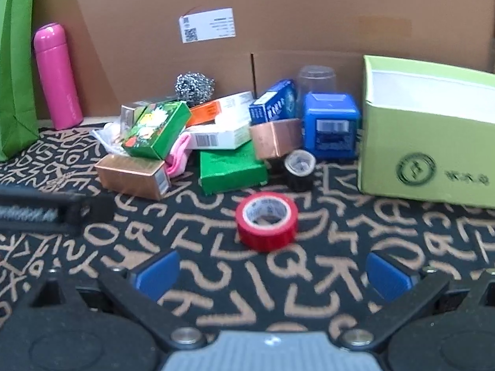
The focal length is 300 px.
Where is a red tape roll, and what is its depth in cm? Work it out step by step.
Location: (263, 238)
Edge pixels: (236, 221), (297, 221)
Size in the image = 297 - 236 = 61 px
True size ≈ 4.3 cm
Depth = focal length × true size / size in the image = 300 × 4.3 / 61 = 21.1 cm
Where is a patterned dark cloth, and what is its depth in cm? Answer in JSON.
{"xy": [311, 284], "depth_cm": 18.1}
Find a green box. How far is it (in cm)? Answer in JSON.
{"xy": [447, 133], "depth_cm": 19.9}
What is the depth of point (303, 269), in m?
0.191
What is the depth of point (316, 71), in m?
0.321
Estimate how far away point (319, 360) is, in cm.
4.9
